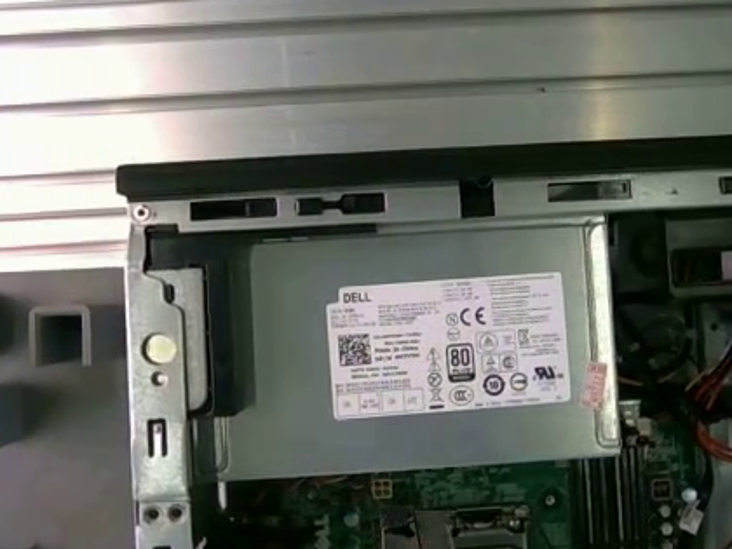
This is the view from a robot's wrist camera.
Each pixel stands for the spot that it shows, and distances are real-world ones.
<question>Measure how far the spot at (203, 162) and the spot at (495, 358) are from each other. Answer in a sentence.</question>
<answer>The spot at (203, 162) and the spot at (495, 358) are 0.111 meters apart.</answer>
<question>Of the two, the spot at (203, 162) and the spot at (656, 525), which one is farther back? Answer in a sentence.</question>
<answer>Depth comparison of the spot at (203, 162) and the spot at (656, 525): the farther is the spot at (656, 525).</answer>
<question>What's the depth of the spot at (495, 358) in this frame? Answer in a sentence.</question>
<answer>From where the picture was taken, the spot at (495, 358) is about 0.223 meters away.</answer>
